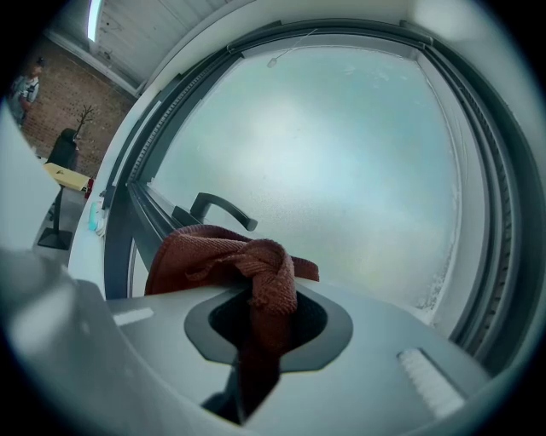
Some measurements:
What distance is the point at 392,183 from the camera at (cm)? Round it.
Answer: 13 centimetres
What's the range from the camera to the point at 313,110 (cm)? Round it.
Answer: 19 centimetres
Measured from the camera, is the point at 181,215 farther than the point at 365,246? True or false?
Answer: true
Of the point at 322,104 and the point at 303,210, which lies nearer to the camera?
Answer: the point at 303,210
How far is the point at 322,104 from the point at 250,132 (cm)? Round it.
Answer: 15 centimetres
